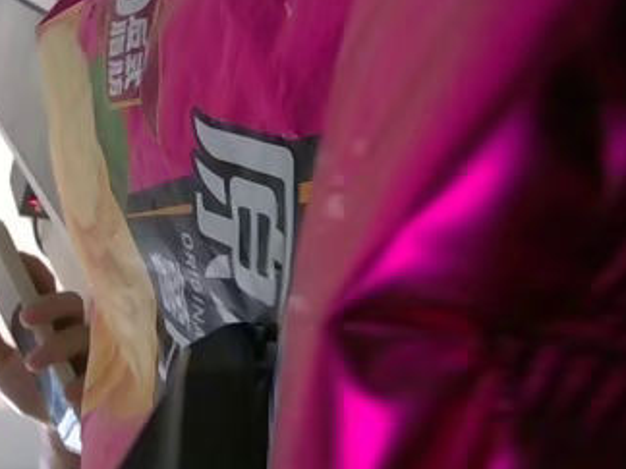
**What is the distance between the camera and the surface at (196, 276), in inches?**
Around 4.3 inches

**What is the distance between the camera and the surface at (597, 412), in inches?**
Around 2.6 inches

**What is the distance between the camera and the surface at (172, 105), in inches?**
Around 4.2 inches

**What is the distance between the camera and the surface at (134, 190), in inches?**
Around 4.9 inches

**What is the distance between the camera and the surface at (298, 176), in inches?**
Around 3.3 inches

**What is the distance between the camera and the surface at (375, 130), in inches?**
Around 2.7 inches

